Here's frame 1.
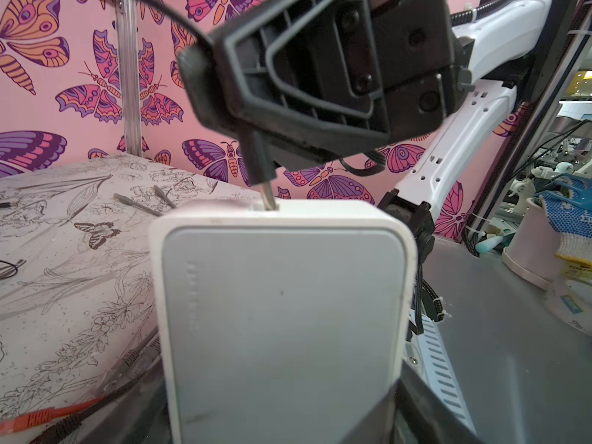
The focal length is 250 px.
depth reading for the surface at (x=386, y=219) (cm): 6.7
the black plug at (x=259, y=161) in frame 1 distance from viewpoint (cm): 6.6
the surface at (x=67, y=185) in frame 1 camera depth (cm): 50.7
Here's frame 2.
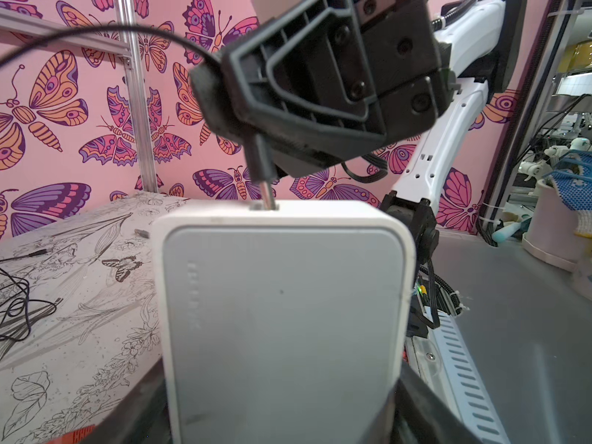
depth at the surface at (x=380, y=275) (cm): 6.9
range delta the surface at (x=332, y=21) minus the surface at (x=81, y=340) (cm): -20.8
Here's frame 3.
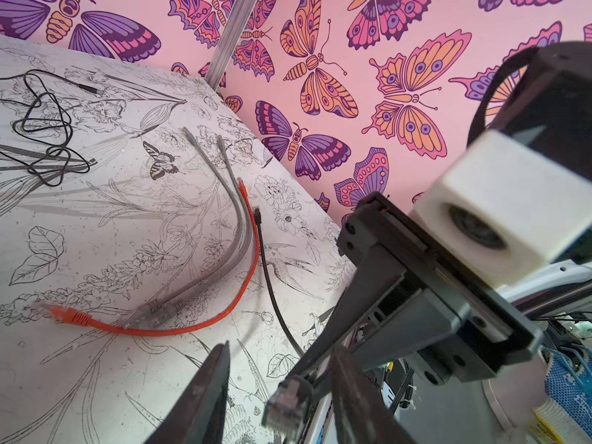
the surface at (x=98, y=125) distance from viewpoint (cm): 38.5
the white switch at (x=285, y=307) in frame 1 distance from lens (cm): 6.9
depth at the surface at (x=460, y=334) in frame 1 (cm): 39.8
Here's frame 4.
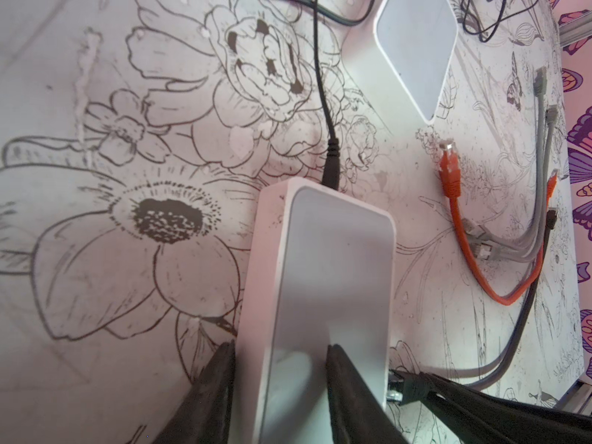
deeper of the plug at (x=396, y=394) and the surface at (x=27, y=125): plug at (x=396, y=394)
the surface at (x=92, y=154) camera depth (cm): 7.3
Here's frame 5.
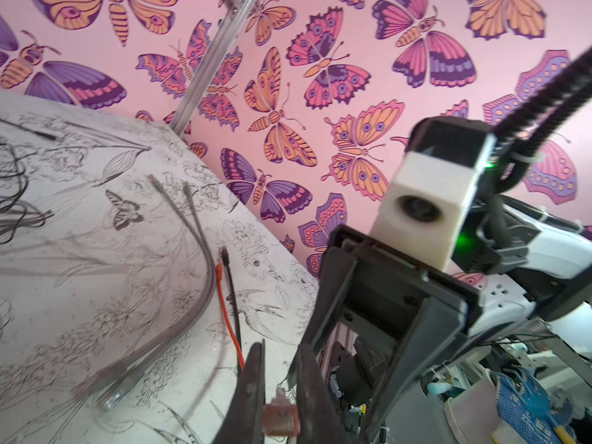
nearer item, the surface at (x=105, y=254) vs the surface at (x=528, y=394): surface at (x=105, y=254)
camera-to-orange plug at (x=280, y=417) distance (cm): 7.9
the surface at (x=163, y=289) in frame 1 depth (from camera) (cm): 6.4
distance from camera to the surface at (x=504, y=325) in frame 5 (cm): 41.6
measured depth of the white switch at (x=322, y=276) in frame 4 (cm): 9.4
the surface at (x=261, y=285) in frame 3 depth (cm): 40.5
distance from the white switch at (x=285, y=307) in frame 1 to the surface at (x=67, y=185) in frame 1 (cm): 66.8
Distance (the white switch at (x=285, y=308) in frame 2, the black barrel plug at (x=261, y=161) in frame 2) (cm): 3.9
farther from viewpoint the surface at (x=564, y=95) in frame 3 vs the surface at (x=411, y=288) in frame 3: surface at (x=411, y=288) in frame 3
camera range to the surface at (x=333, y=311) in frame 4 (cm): 9.6
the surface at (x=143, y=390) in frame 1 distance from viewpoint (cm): 6.9
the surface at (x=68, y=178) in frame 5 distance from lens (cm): 37.4
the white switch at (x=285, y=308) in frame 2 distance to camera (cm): 6.9
